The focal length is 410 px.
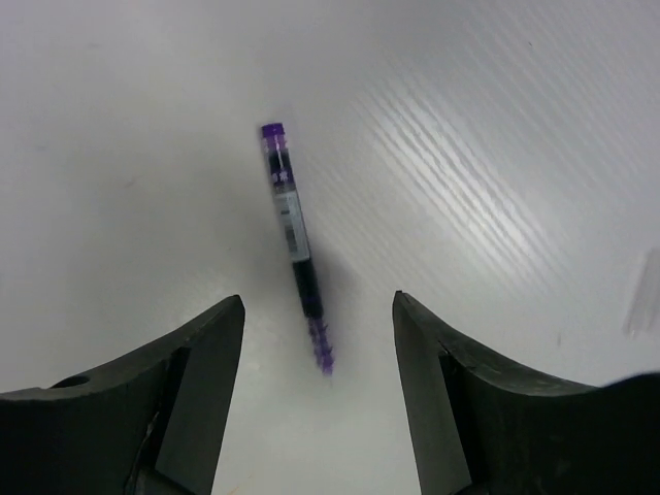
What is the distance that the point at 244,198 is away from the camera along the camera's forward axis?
17.9cm

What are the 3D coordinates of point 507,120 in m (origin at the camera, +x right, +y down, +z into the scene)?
(0.077, -0.057, 0.178)

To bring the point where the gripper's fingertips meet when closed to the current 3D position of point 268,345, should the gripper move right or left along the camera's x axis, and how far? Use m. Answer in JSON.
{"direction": "left", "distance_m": 0.025}

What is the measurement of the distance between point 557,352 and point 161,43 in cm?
23.1

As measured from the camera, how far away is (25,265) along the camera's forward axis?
0.180 metres

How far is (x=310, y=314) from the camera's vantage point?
190 millimetres

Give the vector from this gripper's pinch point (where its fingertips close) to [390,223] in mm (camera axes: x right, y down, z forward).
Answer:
(32, -32, 36)

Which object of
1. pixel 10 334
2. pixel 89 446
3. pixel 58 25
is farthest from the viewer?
pixel 10 334

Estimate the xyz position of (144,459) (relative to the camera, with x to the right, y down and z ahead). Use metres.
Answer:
(-0.033, 0.037, 0.072)

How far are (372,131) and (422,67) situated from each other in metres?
0.033

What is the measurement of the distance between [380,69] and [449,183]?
0.057m

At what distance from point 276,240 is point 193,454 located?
10.3cm

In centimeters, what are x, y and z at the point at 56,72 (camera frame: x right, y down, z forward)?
(-11.2, -7.2, 16.4)

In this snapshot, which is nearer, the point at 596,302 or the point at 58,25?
the point at 58,25

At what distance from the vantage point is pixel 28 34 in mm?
161

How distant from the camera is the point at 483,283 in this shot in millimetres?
193

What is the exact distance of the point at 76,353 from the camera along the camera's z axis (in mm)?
189

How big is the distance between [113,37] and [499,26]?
0.159m

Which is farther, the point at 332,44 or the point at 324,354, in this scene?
the point at 324,354

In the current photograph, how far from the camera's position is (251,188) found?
7.01 inches

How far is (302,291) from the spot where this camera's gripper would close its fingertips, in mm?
38

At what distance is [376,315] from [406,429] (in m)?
0.065

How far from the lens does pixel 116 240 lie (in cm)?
18.0

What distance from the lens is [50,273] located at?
0.181 meters

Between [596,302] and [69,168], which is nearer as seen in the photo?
[69,168]

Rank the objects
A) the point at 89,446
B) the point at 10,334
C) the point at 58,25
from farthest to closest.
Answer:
1. the point at 10,334
2. the point at 58,25
3. the point at 89,446

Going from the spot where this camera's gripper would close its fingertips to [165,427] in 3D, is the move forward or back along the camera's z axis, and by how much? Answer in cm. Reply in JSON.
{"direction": "back", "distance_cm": 7.0}
